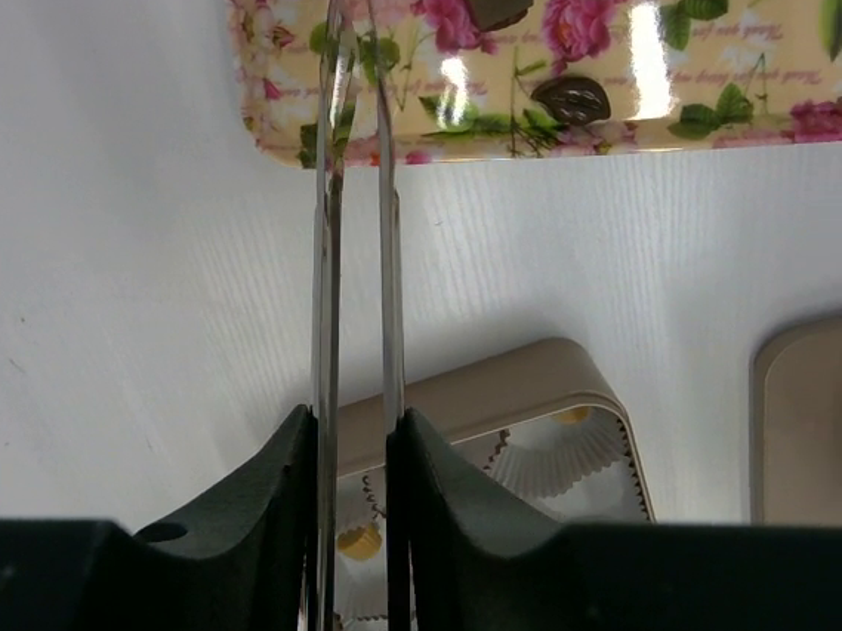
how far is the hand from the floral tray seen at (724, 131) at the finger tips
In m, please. About 0.203 m.
